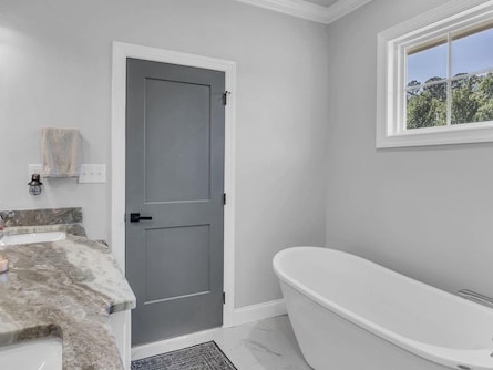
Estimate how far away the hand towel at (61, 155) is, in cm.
199.0
